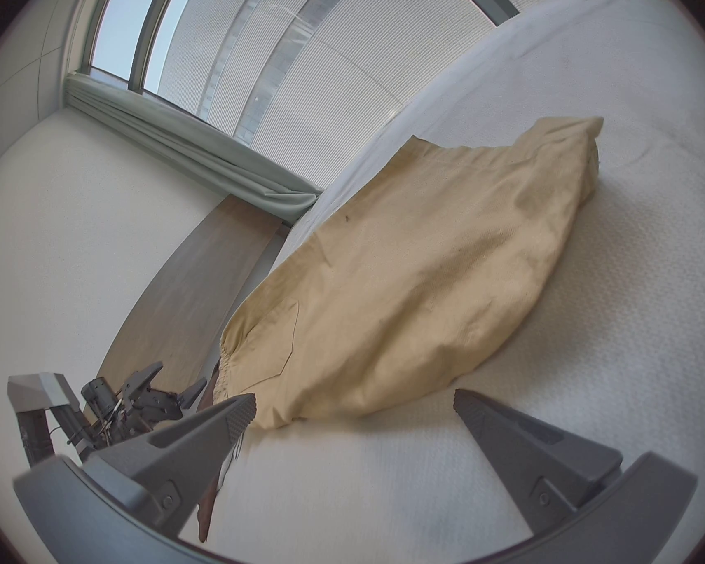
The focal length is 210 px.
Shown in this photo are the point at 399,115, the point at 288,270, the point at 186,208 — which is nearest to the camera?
the point at 288,270

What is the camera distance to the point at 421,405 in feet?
0.29

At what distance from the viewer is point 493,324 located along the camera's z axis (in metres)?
0.07

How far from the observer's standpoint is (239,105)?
0.89 metres

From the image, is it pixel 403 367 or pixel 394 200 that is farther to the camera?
pixel 394 200

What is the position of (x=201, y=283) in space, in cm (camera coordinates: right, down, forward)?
(-70.9, 0.3, 87.7)

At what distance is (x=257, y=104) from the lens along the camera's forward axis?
896 millimetres

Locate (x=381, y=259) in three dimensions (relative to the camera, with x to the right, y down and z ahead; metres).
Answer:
(0.024, -0.019, 0.175)

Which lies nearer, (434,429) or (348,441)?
(434,429)

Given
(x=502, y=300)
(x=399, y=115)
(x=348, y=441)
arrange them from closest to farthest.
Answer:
(x=502, y=300)
(x=348, y=441)
(x=399, y=115)

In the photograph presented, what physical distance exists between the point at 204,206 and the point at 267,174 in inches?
16.75

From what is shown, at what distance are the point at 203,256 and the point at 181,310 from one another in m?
0.30

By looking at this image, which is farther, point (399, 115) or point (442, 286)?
point (399, 115)

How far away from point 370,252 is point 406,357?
0.431ft

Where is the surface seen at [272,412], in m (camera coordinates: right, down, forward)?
(-0.080, 0.128, 0.182)

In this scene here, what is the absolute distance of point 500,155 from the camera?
11.3 centimetres

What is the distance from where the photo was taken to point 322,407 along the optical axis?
12.1 cm

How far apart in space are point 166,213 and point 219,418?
1358mm

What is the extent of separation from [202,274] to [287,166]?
0.76 meters

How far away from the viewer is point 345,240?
26.3 centimetres

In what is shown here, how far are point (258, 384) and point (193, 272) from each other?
0.93 meters

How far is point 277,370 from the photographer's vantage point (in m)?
0.22

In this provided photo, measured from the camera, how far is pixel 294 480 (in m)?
0.12
